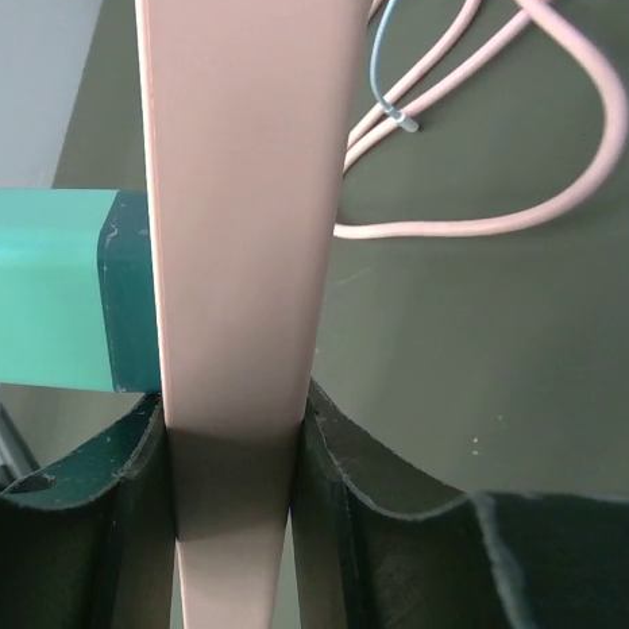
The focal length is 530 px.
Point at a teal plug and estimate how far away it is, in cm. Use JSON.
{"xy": [45, 270], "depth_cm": 11.2}
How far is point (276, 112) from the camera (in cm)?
7.1
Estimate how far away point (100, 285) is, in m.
0.113
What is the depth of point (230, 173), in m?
0.075
